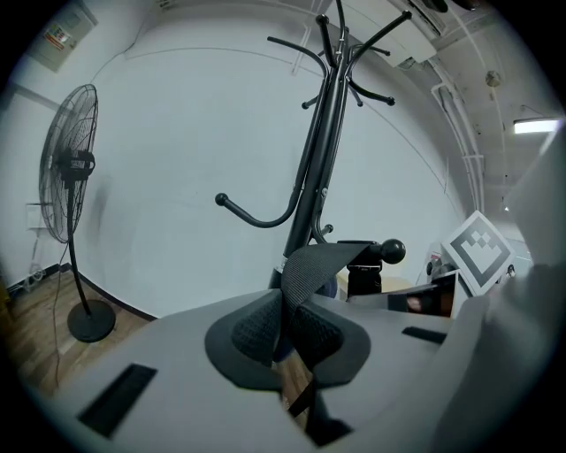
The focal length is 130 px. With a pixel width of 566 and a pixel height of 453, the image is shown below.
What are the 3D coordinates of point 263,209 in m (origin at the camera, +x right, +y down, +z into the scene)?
(-0.115, -0.086, 0.735)

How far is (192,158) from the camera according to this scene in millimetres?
597

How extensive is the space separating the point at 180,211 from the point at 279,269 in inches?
27.45

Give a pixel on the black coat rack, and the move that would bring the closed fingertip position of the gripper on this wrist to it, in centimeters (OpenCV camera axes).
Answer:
(319, 168), offset (4.6, -13.8, 8.0)

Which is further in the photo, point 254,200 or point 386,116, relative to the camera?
point 386,116

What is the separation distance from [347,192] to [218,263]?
3.075ft

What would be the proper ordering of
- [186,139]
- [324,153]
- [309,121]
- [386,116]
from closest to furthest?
1. [324,153]
2. [186,139]
3. [309,121]
4. [386,116]

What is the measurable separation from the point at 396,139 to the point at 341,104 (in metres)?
1.388

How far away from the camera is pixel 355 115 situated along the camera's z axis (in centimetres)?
80.9

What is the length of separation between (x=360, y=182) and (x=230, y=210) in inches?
38.90

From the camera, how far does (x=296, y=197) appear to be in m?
0.204

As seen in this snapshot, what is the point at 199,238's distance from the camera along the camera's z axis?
25.83 inches

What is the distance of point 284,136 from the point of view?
0.712 metres

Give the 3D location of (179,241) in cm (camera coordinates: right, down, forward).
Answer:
(-57.6, 9.0, 62.6)

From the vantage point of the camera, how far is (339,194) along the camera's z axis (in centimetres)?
85.6

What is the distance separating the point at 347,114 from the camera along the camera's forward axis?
0.792 meters

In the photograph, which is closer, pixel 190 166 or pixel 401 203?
pixel 190 166

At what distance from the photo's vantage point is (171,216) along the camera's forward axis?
0.602m
